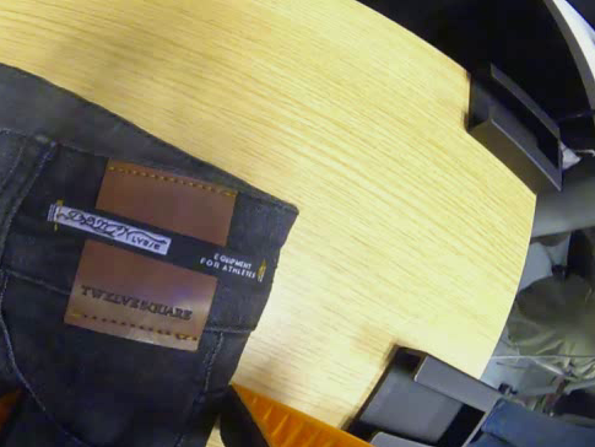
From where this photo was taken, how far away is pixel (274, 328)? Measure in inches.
6.1 in

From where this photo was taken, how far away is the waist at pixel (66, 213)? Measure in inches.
4.8 in

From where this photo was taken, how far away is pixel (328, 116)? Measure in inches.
7.1 in

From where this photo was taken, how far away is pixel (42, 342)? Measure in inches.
4.6 in

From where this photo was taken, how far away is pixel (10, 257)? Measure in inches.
4.4 in

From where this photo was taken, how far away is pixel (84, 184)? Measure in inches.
5.0 in

